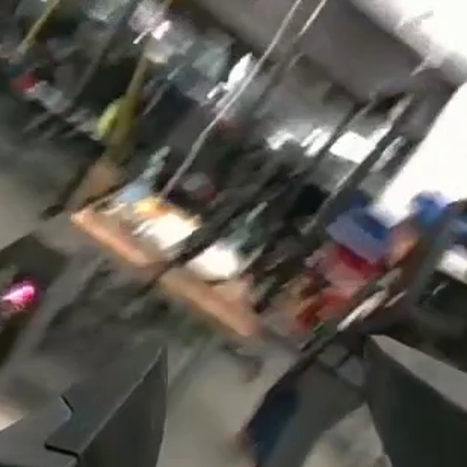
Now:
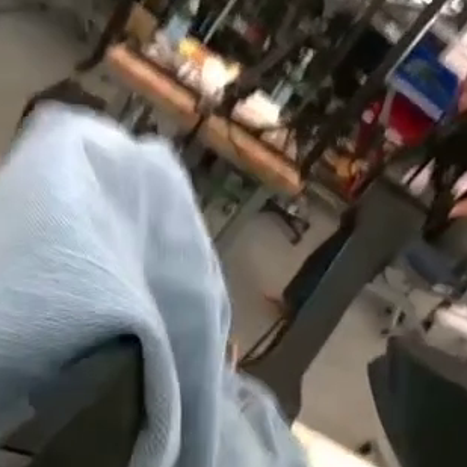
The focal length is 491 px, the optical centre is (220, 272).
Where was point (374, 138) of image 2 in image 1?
[316, 281]
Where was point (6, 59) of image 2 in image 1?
out of view
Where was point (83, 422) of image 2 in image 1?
on the gripper
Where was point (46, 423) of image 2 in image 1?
on the gripper
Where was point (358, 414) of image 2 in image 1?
out of view
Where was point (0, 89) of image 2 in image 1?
out of view
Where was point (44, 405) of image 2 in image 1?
on the gripper
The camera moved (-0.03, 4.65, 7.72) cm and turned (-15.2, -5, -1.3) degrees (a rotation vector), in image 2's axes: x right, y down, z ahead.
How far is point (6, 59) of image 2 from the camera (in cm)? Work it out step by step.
Match in image 1: out of view, so can't triangulate
Depth by eye ≈ 282.4 cm
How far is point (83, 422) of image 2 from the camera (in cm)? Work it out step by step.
Match in image 1: it moves with the camera, so can't triangulate
Depth by eye ≈ 6.9 cm
